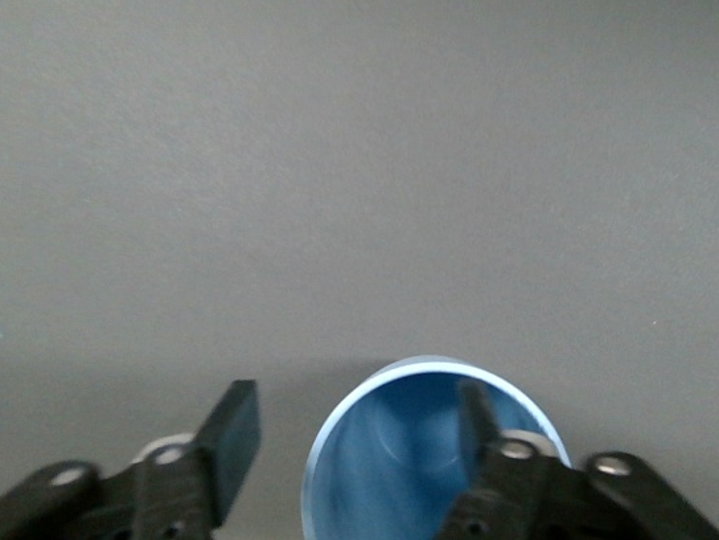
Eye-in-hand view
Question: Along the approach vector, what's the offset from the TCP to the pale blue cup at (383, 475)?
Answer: About 47 mm along the axis.

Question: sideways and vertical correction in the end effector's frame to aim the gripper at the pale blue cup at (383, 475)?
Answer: Go 8 mm right and 45 mm down.

